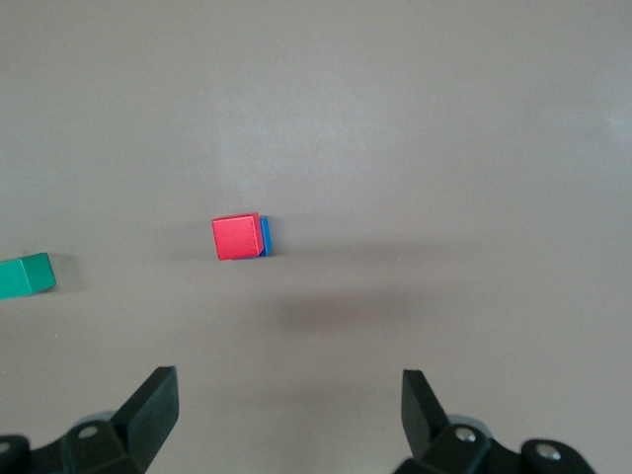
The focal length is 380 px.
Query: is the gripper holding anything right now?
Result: No, there's nothing between the gripper's fingers.
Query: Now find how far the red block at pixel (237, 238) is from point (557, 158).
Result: ~453 mm
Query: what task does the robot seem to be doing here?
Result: Picking up or stacking colored blocks
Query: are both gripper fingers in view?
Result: Yes, both are visible
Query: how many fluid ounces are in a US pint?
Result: There are 16 US fluid ounces in a US pint.
